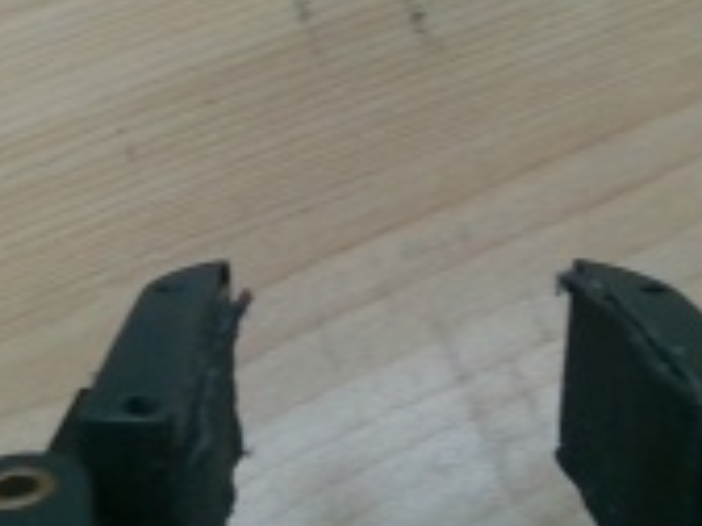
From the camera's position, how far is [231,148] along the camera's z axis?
17.7cm

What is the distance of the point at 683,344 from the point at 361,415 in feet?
0.25

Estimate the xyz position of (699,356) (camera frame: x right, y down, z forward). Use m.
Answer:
(0.031, 0.008, 0.082)

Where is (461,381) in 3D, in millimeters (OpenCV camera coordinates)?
(18, 20, 153)

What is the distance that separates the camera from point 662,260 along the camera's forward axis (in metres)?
0.16

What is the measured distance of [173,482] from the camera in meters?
0.07

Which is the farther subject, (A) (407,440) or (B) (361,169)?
(B) (361,169)

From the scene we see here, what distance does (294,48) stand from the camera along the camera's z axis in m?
0.18

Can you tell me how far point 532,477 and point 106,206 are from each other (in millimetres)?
93

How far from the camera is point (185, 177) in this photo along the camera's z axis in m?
0.17

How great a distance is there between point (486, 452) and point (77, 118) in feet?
0.34

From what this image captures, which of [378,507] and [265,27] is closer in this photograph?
[378,507]

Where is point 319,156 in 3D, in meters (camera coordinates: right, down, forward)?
(-0.006, -0.020, 0.174)

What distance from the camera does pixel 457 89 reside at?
17.7 cm

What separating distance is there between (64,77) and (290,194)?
0.06 m

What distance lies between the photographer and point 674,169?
6.51 inches

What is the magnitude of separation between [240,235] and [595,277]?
0.271 ft

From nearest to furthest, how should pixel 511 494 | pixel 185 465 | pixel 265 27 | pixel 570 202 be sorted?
pixel 185 465, pixel 511 494, pixel 570 202, pixel 265 27

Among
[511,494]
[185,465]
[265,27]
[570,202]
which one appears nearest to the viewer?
[185,465]

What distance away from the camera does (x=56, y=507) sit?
66 mm

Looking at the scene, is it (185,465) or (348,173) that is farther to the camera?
(348,173)

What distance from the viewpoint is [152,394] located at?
7.6 cm

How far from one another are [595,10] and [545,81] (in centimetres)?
1.9
